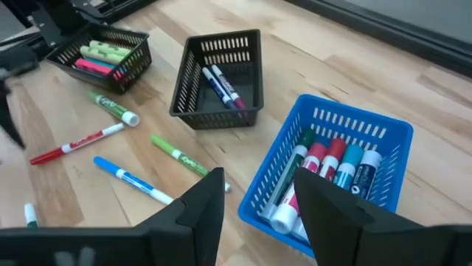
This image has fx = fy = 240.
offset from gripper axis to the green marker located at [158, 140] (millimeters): left 118; down 65
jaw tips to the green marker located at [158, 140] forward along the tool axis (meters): 0.203
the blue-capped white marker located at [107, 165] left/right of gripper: left
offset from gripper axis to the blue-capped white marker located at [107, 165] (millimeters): left 180; down 91
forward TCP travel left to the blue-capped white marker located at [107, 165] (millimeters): 180
